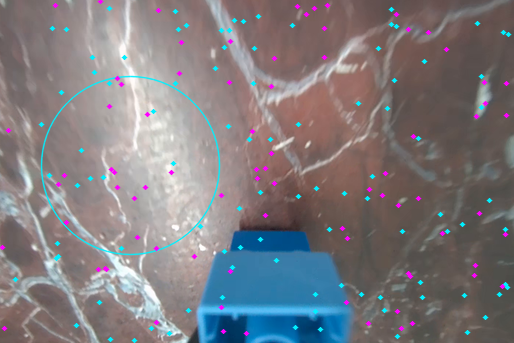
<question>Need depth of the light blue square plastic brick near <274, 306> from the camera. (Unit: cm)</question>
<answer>5.1</answer>
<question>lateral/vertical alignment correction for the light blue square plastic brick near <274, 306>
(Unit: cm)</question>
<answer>right by 0.2, up by 4.3</answer>
